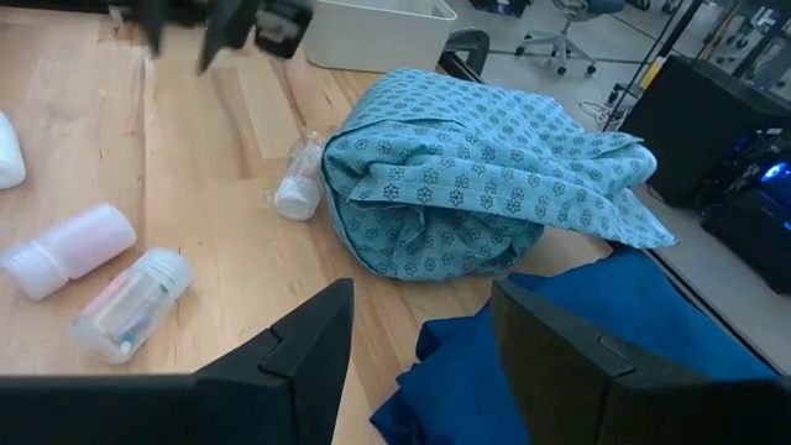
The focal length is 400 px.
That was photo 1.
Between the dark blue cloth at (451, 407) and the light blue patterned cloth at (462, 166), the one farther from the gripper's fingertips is the light blue patterned cloth.
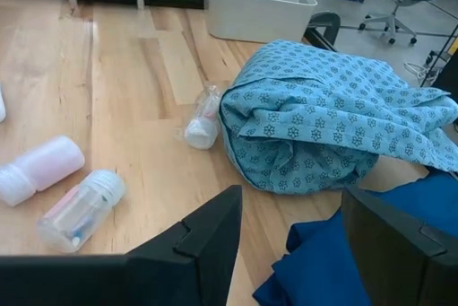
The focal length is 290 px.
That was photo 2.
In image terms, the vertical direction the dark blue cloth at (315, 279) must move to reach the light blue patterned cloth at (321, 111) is up.
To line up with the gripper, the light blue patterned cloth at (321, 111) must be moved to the left in this image.
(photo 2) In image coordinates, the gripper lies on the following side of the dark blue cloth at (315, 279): left.
